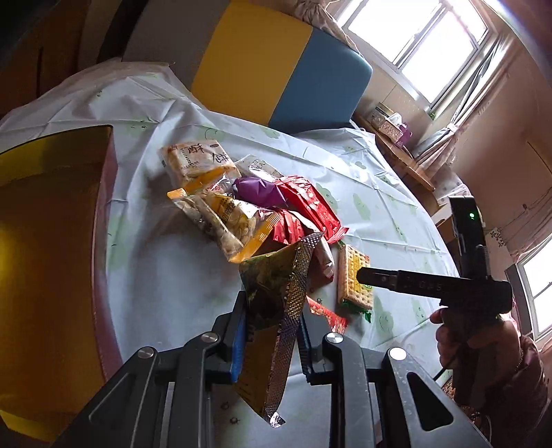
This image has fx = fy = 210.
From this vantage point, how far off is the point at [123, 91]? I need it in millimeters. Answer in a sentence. Relative to the camera, the point at [123, 91] sits at a depth of 269 millimeters.
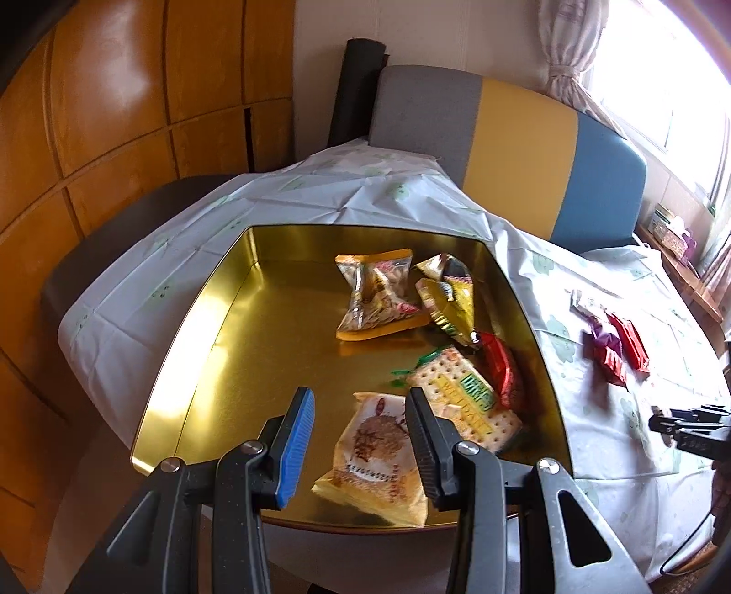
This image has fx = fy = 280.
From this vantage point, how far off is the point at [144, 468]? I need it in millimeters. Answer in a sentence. Relative to the camera, the point at [144, 468] sits at a depth of 119 millimeters.
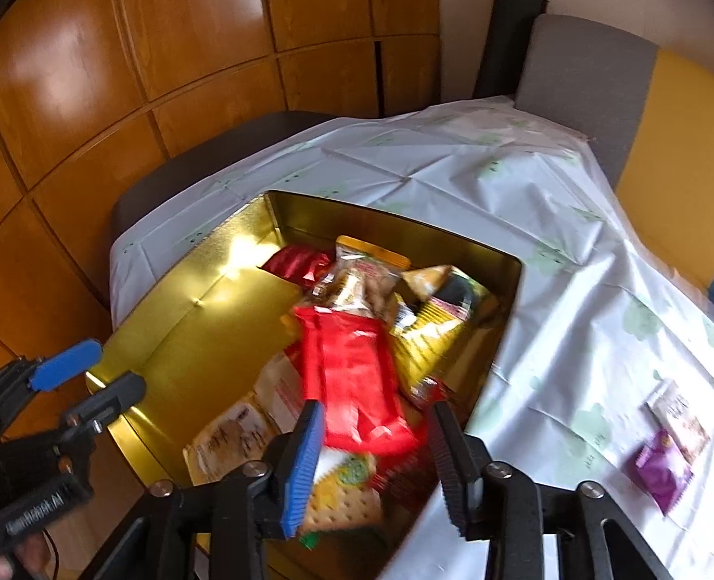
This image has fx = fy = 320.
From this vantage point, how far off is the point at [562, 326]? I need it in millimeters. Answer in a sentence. Relative to the camera, the point at [562, 326] sits at a depth of 233 millimeters.
